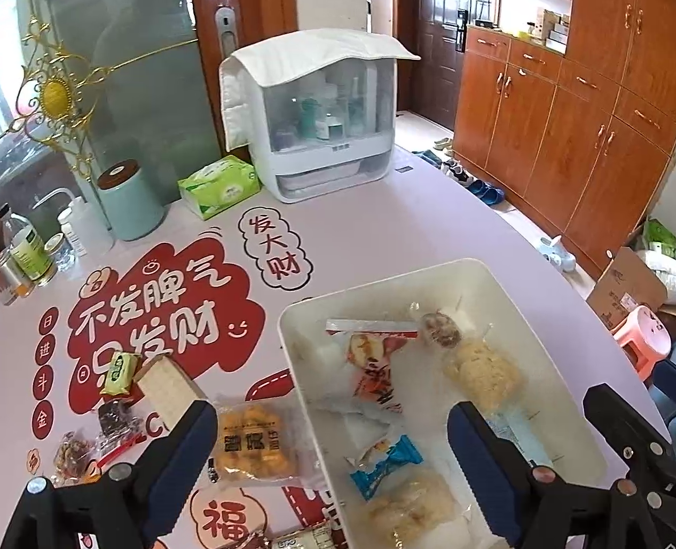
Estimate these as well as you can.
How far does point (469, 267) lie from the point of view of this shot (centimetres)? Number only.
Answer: 35.0
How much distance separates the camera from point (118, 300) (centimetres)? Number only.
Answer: 42.5
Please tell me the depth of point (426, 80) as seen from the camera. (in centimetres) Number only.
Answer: 253.4
